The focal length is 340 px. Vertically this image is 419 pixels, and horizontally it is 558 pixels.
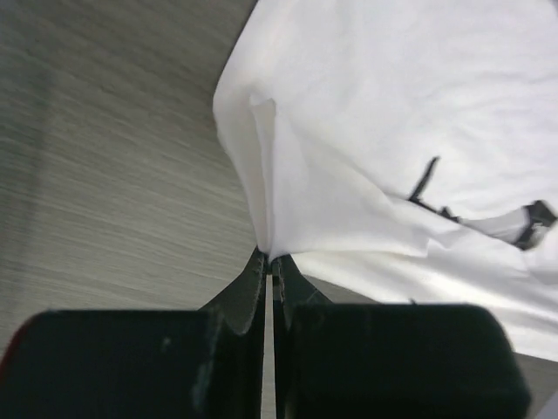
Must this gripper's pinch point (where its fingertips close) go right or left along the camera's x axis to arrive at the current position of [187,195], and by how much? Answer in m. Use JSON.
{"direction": "left", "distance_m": 0.062}

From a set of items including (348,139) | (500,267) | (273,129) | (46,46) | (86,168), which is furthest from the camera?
(500,267)

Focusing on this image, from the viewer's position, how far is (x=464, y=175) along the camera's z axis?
325 mm

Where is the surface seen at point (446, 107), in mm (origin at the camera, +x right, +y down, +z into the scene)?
(143, -89, 291)

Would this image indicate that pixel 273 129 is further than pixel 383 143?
No

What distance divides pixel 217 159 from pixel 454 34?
21.0cm

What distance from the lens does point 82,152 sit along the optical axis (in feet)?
0.69

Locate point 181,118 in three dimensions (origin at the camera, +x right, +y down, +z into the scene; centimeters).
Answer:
(-6.4, -6.1, 22.2)

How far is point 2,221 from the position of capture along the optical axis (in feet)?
0.69

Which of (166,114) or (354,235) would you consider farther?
(354,235)

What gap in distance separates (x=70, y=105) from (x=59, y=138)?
0.069ft

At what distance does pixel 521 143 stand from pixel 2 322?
46.5cm

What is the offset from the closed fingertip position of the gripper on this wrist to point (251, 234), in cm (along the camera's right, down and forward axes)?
(-1.9, 0.0, 12.3)

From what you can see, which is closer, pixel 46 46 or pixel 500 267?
pixel 46 46

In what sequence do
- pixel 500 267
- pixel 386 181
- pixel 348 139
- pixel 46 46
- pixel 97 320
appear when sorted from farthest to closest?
pixel 500 267, pixel 386 181, pixel 348 139, pixel 46 46, pixel 97 320

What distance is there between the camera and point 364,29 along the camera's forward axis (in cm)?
24.2

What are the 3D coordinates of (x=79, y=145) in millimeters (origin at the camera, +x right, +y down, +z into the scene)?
(-123, -41, 208)

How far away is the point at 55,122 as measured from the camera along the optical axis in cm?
19.9

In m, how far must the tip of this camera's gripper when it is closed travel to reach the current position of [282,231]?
0.12

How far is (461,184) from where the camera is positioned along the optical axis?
1.077 feet

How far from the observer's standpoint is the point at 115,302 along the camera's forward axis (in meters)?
0.26

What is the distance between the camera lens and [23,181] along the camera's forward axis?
20.5 cm

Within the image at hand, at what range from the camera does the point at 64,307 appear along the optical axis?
0.24 metres

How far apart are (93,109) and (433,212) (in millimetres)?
294

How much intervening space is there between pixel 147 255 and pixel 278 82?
155 mm

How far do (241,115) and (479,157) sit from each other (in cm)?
23.5

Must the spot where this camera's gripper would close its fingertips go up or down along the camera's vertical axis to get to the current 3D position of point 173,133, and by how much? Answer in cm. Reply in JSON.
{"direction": "up", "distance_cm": 7.0}
